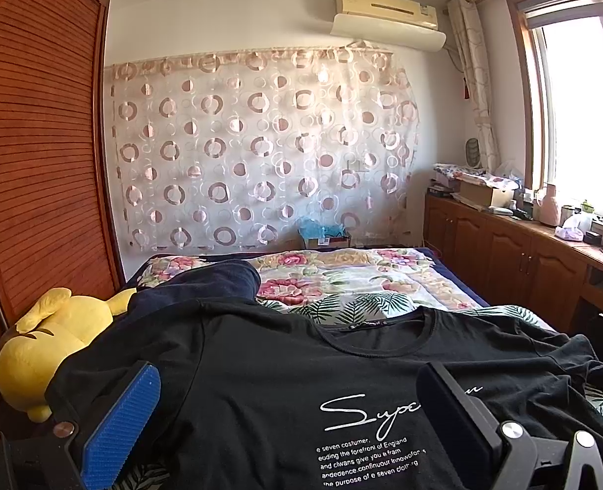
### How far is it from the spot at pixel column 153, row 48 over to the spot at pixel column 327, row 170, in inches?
62 inches

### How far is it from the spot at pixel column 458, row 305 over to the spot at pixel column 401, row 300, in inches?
15 inches

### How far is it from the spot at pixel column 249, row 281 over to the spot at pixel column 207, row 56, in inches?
78 inches

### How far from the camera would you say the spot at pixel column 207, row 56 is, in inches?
70 inches

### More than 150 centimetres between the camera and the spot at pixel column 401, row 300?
No

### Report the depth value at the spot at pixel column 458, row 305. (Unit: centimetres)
103 centimetres

